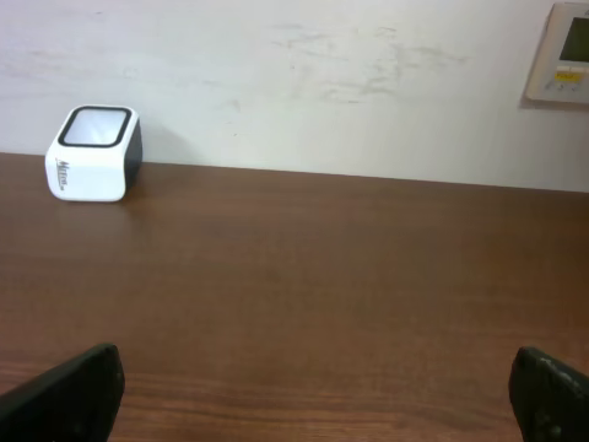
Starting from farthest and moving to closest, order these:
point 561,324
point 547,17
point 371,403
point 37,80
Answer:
point 37,80, point 547,17, point 561,324, point 371,403

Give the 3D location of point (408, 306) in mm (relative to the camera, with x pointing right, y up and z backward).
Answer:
(107, -80, -370)

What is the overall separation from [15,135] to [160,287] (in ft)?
1.432

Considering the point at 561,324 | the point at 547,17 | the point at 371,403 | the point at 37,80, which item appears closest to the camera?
the point at 371,403

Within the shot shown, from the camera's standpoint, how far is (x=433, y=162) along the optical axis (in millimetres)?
623

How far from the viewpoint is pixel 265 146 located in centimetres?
62.0

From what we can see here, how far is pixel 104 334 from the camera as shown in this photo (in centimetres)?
32.2

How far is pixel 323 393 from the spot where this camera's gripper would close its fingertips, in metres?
0.209

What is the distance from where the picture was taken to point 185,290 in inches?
14.72

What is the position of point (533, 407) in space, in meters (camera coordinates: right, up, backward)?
(0.052, -0.040, -0.083)

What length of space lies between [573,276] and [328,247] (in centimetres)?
27.7

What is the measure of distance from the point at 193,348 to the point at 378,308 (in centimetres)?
16.5

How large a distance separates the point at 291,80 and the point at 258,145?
0.363ft

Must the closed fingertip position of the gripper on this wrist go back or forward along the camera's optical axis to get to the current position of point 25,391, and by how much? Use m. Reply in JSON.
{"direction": "back", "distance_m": 0.024}

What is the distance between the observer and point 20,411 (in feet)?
0.216

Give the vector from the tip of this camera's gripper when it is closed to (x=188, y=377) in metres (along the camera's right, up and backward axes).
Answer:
(-0.081, -0.078, -0.195)

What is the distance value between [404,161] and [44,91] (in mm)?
544

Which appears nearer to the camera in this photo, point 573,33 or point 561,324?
point 561,324

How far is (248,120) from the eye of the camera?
59.9cm

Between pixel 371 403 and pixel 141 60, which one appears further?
pixel 141 60

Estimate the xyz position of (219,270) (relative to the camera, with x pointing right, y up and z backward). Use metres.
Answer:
(-0.075, -0.050, -0.403)

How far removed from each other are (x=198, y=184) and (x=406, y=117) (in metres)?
0.323

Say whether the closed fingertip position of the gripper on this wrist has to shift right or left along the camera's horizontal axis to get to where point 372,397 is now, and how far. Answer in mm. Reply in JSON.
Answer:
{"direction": "right", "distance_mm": 51}

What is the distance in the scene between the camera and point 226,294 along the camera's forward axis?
371 millimetres

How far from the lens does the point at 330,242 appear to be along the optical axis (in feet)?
1.503

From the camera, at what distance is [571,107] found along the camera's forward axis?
571mm

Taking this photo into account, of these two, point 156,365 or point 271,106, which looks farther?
point 271,106
